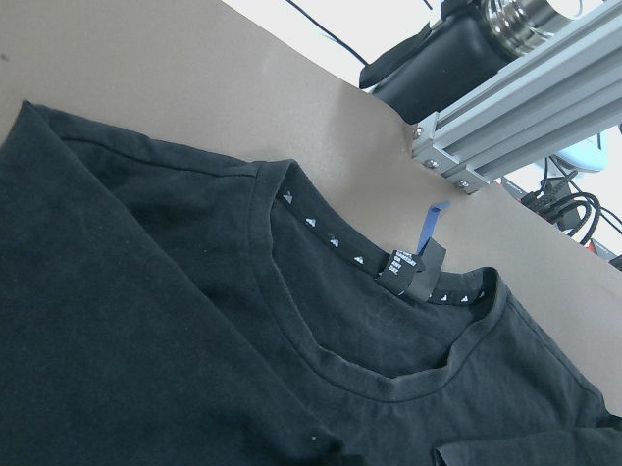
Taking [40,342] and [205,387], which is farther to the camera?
[205,387]

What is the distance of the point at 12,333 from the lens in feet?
0.66

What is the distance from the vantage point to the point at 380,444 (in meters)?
0.27

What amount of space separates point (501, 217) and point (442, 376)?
0.513 ft

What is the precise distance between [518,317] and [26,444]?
0.32 m

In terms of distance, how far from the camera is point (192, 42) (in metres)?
0.29

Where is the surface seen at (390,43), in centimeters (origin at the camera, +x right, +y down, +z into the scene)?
(9.6, -22.7, 54.9)

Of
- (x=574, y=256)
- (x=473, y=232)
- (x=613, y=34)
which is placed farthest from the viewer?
(x=574, y=256)

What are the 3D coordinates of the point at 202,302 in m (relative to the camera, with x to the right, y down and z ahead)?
(-0.057, 0.037, 0.242)

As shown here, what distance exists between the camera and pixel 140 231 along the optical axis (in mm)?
237

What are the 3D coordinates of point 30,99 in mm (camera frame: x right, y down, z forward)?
(-143, -68, 232)

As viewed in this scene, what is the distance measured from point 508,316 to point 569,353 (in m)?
0.09

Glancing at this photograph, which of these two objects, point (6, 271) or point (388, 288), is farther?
point (388, 288)

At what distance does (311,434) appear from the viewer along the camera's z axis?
0.25 m

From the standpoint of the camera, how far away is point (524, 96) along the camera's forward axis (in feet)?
0.90

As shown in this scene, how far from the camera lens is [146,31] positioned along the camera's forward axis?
27.5cm

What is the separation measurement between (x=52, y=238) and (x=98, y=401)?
0.259 ft

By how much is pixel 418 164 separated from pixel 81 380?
26.5 cm

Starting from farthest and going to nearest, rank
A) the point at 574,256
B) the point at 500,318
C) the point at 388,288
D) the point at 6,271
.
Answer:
1. the point at 574,256
2. the point at 500,318
3. the point at 388,288
4. the point at 6,271

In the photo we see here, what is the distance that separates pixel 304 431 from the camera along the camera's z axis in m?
0.25

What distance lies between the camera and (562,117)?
0.917ft

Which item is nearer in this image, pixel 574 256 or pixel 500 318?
pixel 500 318

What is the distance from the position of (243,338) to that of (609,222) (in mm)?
532
